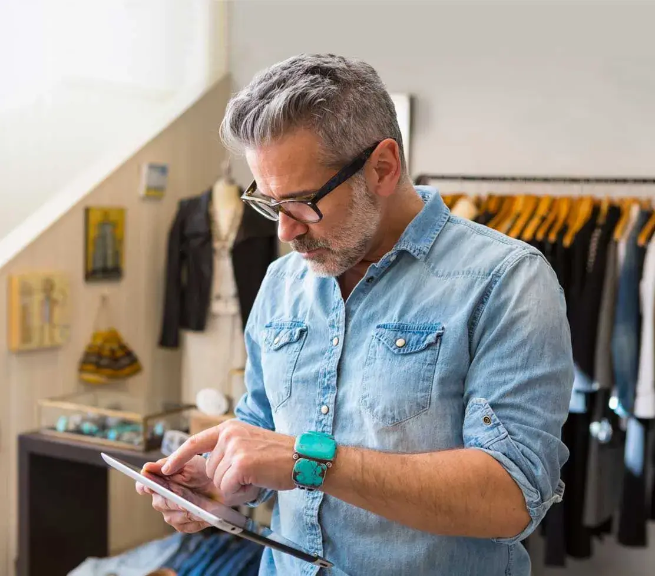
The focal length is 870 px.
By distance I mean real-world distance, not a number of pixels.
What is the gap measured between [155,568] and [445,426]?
193 cm

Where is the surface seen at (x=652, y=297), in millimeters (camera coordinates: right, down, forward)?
(1228, 37, 3289)

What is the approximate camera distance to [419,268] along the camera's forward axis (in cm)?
144

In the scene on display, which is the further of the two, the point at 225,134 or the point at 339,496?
the point at 225,134

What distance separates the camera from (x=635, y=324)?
11.0 ft

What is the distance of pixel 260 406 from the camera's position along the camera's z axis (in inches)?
66.9

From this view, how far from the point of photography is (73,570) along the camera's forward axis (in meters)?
3.04

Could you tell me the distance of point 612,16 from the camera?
3.77 m

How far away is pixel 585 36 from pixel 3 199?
283cm

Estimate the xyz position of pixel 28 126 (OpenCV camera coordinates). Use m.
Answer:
(-1.49, -0.81, 4.35)

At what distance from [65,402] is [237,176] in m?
1.84

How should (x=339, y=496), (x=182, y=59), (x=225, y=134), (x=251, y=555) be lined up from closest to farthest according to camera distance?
(x=339, y=496) → (x=225, y=134) → (x=251, y=555) → (x=182, y=59)

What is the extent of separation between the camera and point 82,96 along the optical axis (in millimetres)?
4527

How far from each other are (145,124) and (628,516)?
2.91m

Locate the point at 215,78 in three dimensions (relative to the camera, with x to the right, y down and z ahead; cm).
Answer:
(-60, -112, 468)

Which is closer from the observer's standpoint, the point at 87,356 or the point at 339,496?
the point at 339,496

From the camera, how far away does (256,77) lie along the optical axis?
57.0 inches

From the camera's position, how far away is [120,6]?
4.56 metres

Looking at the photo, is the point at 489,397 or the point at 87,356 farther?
the point at 87,356

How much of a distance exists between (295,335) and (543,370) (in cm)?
47

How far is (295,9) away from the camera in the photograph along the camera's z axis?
180 inches

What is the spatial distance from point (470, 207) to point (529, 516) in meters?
2.54

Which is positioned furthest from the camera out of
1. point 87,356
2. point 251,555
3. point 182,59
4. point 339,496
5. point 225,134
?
point 182,59
